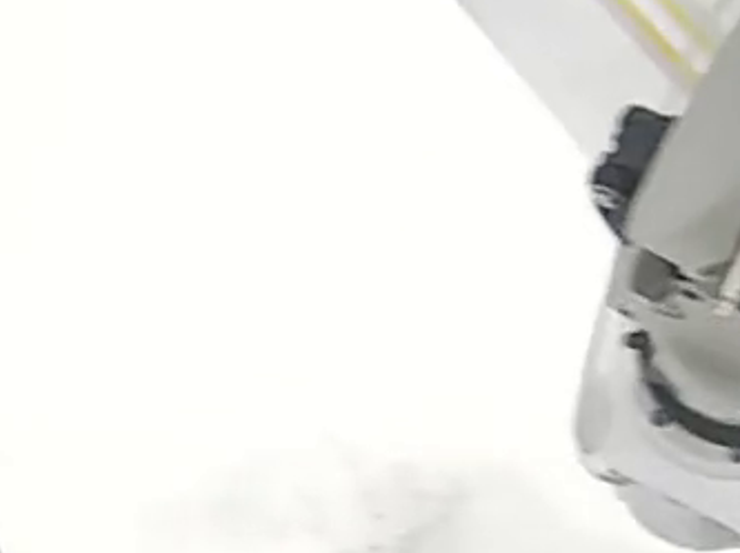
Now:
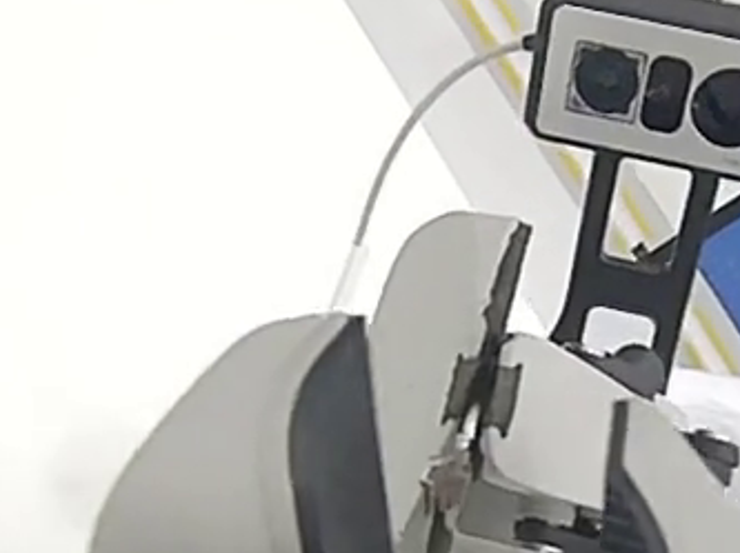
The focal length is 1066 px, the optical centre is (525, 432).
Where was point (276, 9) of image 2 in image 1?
[411, 48]
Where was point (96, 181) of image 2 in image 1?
[245, 231]
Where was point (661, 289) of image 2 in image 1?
moved
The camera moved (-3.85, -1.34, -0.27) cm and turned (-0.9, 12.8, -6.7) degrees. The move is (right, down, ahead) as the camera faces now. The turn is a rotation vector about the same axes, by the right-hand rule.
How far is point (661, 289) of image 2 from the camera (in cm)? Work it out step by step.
In image 1: it moved, so can't triangulate
Depth by eye: about 29.5 cm
